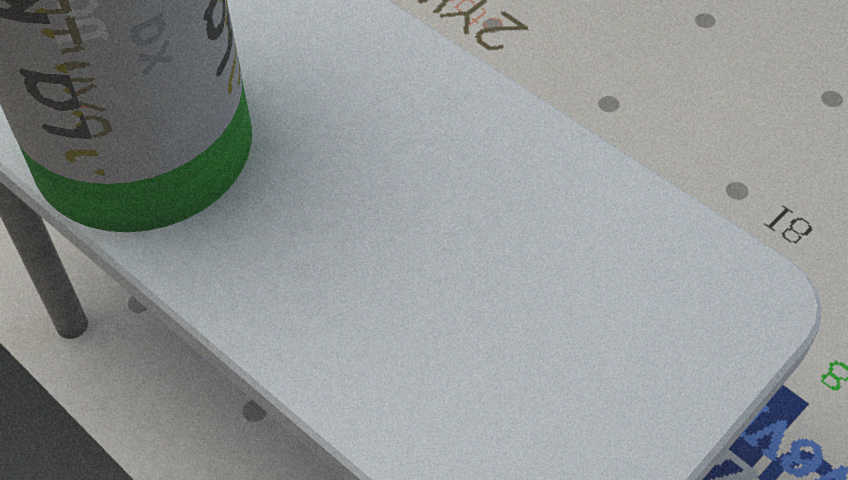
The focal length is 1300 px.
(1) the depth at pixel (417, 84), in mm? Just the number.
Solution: 259
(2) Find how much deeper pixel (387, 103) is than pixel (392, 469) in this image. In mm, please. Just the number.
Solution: 45
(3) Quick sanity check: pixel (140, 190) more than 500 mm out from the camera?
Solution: No.
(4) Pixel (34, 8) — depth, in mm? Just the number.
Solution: 192
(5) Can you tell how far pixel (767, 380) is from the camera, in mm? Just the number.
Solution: 219
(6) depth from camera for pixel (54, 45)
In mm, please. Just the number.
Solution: 198
